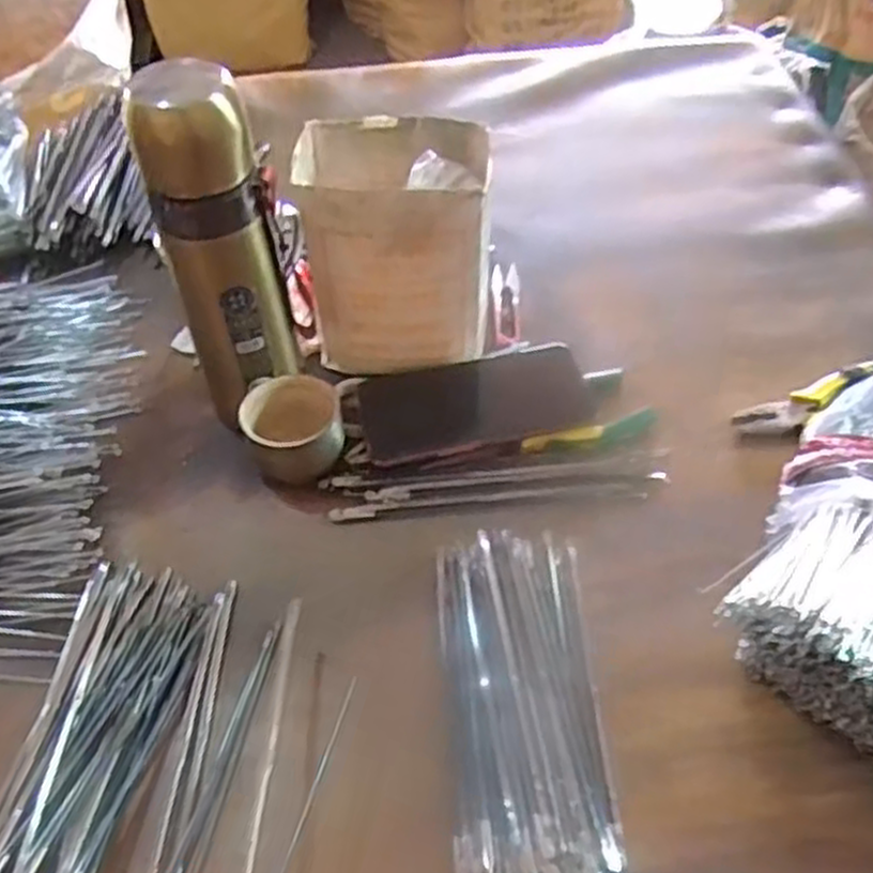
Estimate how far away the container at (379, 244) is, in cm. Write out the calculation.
Endpoints: (390, 115), (390, 373)
Actual size ≈ 17.9 cm
Size in pixels = 373 − 115 = 258 px
Focal length ≈ 850 px
Distance = focal length × actual size ÷ size in pixels = 850 × 17.9 ÷ 258 = 59.0 cm
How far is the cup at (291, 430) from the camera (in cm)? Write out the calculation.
Endpoints: (291, 375), (291, 486)
Actual size ≈ 7.3 cm
Size in pixels = 486 − 375 = 111 px
Distance = focal length × actual size ÷ size in pixels = 850 × 7.3 ÷ 111 = 55.9 cm
